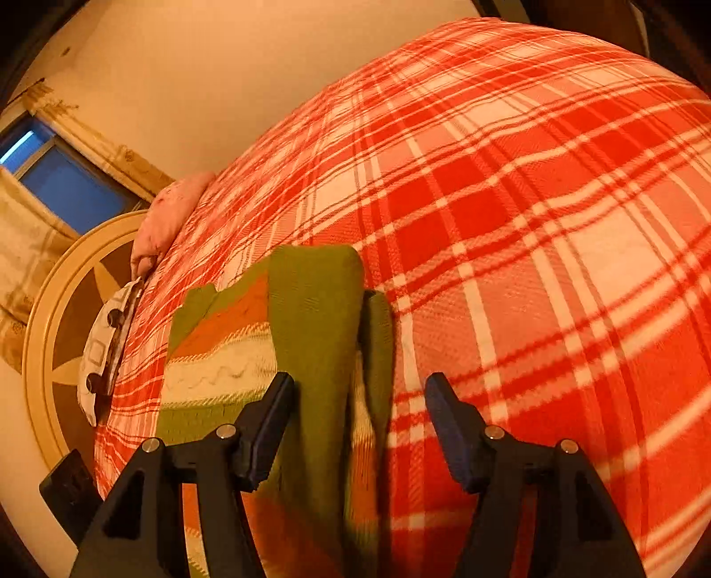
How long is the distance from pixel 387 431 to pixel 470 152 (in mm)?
179

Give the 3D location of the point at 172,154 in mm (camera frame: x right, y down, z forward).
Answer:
(-1193, -967, 1247)

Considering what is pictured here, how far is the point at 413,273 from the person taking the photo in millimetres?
138

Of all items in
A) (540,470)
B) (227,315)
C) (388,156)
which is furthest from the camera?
(388,156)

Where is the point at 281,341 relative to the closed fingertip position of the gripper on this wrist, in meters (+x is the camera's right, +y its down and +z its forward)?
(-0.038, -0.019, 0.001)

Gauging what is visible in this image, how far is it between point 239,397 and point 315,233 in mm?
135

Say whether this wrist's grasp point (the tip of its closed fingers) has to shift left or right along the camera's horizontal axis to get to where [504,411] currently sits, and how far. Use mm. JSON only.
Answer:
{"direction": "right", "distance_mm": 53}

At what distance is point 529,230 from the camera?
109mm

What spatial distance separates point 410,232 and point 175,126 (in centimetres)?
183.3

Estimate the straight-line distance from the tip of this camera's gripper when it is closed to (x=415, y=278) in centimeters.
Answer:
5.8

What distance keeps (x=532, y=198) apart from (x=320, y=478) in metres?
0.17

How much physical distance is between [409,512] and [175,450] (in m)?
0.09

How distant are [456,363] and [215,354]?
14.7cm

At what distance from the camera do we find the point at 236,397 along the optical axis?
135mm

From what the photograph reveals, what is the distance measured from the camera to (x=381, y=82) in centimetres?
37.2

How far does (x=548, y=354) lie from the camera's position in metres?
0.08

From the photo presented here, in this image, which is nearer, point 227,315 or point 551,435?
point 551,435

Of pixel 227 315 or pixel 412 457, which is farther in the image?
pixel 227 315

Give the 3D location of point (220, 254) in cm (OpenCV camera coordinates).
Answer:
(-20.4, -7.6, 36.5)

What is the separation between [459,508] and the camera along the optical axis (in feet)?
0.25

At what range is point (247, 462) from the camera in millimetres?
66

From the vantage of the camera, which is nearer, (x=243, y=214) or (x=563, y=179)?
(x=563, y=179)

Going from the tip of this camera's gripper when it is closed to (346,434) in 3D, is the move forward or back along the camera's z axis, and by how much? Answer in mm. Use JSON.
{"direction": "back", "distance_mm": 26}

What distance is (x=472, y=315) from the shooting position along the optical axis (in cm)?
11.0

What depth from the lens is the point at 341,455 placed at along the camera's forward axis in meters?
0.10

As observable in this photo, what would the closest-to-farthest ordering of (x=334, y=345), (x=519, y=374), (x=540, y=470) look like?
1. (x=540, y=470)
2. (x=519, y=374)
3. (x=334, y=345)

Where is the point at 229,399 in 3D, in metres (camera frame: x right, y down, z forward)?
(-0.074, 0.054, 0.137)
